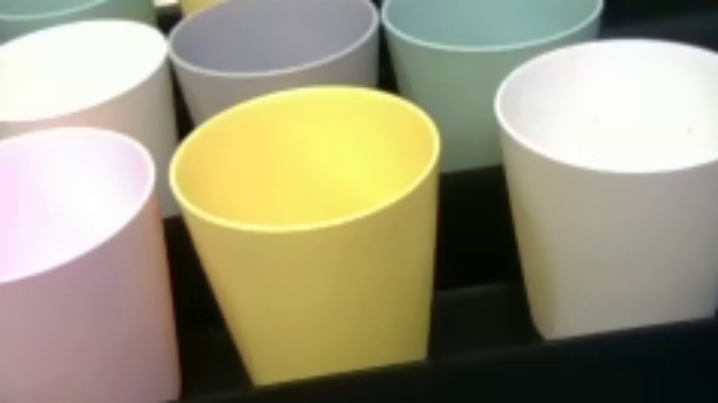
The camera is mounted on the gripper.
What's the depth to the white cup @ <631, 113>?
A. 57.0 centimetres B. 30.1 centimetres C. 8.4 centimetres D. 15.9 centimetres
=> B
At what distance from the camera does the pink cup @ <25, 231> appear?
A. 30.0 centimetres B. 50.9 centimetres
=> A
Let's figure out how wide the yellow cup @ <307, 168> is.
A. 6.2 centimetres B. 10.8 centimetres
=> A
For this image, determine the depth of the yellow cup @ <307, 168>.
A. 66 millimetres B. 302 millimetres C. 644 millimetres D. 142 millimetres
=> B
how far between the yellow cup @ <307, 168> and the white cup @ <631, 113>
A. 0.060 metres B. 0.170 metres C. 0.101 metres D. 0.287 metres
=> C
